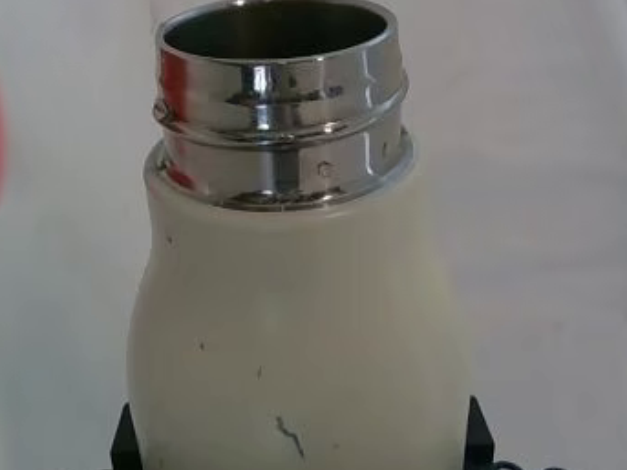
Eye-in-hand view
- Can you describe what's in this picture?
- An open cream-colored bottle with a shiny metal neck and a few dark scuffs stands against a pale background, with black gripper tips at its sides.
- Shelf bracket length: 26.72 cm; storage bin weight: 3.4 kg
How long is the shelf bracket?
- The shelf bracket is 26.72 cm long.
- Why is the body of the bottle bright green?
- It isn't green; it's cream-white.
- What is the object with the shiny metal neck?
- An open thermos bottle
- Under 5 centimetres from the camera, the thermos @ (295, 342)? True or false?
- false
